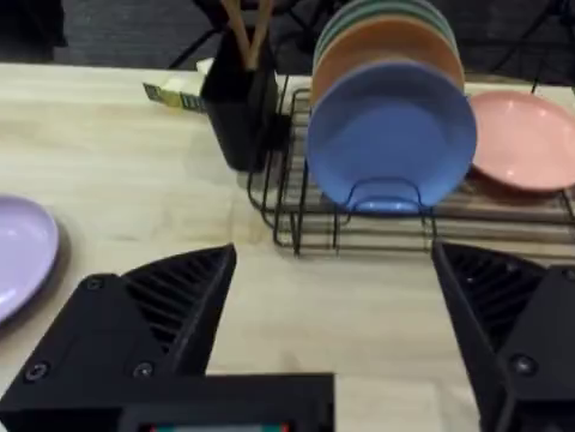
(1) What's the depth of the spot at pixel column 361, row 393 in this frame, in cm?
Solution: 39.0
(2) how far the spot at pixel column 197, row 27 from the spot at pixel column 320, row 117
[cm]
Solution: 240.7
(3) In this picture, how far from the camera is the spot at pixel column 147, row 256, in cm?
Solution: 49.2
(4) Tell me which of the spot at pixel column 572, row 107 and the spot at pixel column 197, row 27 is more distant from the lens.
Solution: spot at pixel column 197, row 27
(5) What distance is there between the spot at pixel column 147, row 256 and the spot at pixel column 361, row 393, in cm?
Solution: 26.5
